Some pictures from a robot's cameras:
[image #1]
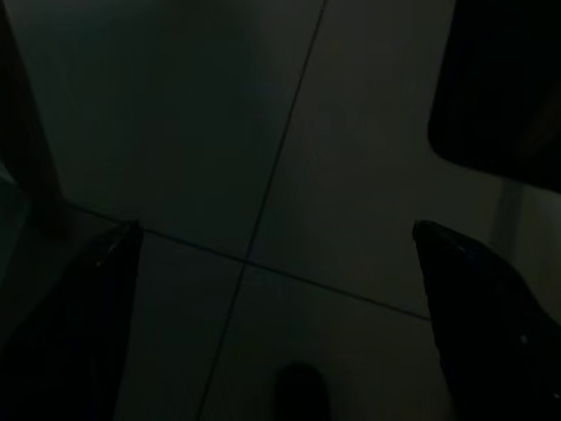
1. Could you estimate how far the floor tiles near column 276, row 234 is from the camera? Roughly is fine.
About 68 cm from the camera.
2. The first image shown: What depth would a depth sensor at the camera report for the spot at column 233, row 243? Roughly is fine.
Somewhere near 67 cm.
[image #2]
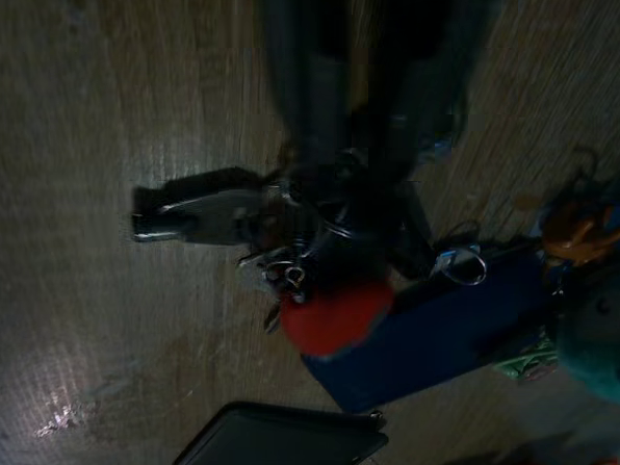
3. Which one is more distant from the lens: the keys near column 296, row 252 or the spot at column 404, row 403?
The spot at column 404, row 403 is more distant.
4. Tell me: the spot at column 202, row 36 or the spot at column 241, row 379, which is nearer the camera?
The closer one is the spot at column 202, row 36.
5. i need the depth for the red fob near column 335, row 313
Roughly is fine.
Roughly 13 cm.
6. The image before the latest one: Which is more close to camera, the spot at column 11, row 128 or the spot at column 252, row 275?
The spot at column 11, row 128 is closer.
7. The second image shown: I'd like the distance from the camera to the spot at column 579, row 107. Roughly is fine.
Depth: 13 cm.
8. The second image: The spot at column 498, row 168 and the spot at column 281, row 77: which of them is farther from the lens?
Probably the spot at column 498, row 168.
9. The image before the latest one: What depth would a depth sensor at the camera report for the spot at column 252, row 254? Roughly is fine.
It's 67 cm away.
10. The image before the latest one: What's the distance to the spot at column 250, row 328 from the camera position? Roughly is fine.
The camera is 65 cm from the spot at column 250, row 328.
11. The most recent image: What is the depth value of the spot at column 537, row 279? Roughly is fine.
17 cm or so.
